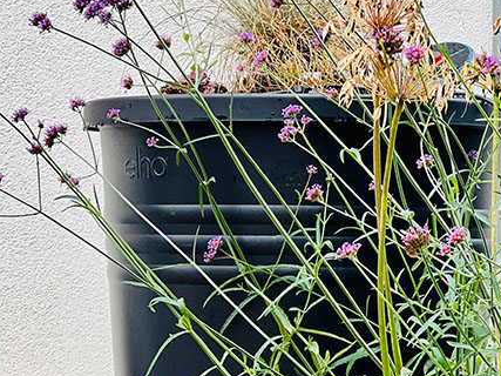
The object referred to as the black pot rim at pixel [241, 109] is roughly 0.6 meters long.
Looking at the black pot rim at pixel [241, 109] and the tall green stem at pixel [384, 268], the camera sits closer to the tall green stem.
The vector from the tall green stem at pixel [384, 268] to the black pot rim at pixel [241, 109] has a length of 0.7 meters.
